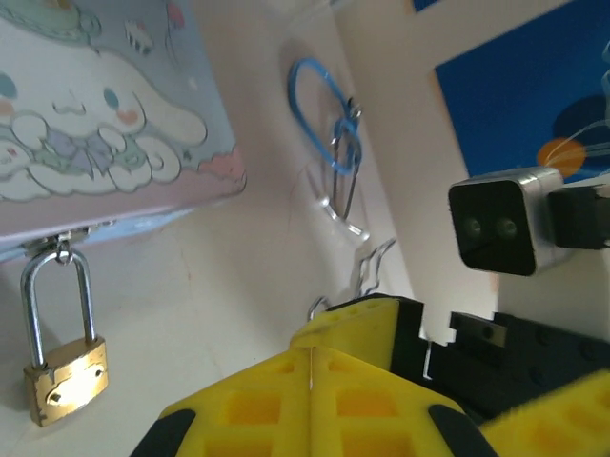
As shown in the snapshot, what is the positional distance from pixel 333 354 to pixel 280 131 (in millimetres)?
341

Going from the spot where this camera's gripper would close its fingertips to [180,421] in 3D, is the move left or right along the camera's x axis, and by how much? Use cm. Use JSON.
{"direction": "left", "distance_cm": 2.2}

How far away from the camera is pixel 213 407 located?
6.4cm

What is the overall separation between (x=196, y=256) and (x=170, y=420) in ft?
0.652

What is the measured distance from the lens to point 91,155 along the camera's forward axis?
0.128 m

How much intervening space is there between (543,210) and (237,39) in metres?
0.340

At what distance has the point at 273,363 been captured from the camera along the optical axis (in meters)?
0.081

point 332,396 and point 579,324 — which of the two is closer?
point 332,396

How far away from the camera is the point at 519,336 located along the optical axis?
0.155 meters

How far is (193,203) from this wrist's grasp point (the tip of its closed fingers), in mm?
98

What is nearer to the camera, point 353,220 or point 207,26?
point 207,26

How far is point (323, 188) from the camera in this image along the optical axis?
441 mm

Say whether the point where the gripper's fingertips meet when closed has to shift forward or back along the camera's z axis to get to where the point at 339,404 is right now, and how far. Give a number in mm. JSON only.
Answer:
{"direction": "back", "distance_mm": 24}

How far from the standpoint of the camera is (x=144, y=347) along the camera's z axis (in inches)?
7.98

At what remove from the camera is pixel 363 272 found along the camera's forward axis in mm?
465

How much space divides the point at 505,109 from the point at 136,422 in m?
0.660

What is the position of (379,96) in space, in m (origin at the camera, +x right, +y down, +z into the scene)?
(0.142, -0.249, 0.717)

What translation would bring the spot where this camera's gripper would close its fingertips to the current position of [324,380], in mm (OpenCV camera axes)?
(2, -5, -21)

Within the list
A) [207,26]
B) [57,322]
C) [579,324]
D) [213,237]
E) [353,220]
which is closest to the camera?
[579,324]

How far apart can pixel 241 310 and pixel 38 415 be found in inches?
5.50

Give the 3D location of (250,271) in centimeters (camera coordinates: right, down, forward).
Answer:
(-4.4, 3.6, 29.3)

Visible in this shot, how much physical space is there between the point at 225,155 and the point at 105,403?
0.133 metres

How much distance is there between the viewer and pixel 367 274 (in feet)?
1.547

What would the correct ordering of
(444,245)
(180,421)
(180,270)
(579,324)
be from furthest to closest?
(444,245) → (180,270) → (579,324) → (180,421)

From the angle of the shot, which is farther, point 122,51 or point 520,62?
point 520,62

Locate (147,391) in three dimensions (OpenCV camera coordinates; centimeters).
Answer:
(-8.4, 8.8, 19.7)

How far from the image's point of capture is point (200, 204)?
6.64 inches
